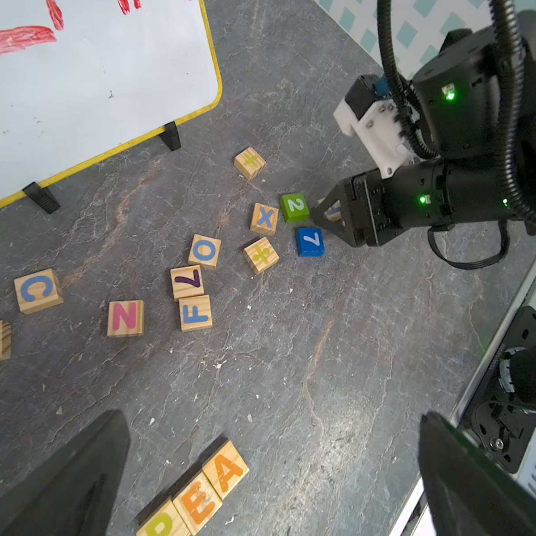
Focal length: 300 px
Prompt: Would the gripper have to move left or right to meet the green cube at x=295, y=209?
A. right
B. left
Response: A

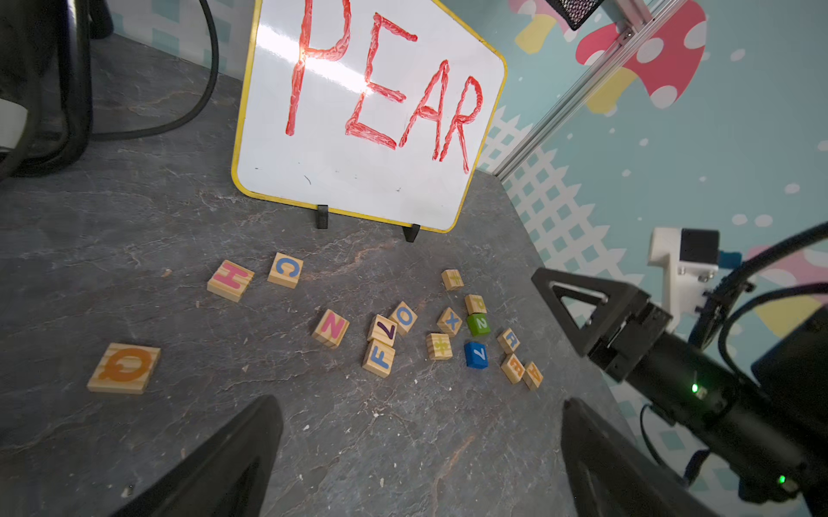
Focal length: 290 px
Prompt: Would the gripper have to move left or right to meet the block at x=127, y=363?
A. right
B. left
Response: B

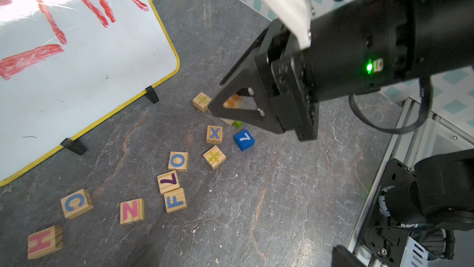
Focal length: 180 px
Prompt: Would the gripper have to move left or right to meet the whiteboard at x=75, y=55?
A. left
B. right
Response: A

